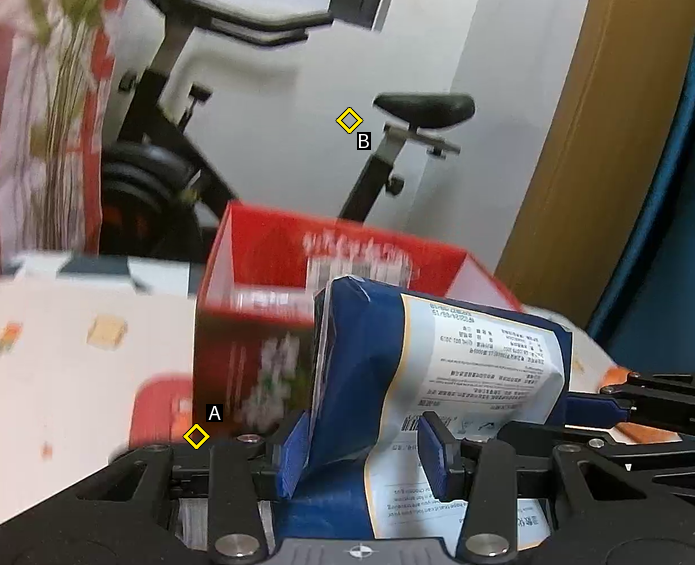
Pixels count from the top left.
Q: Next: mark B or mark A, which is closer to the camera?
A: mark A
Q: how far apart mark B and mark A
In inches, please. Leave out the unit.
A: 43.2
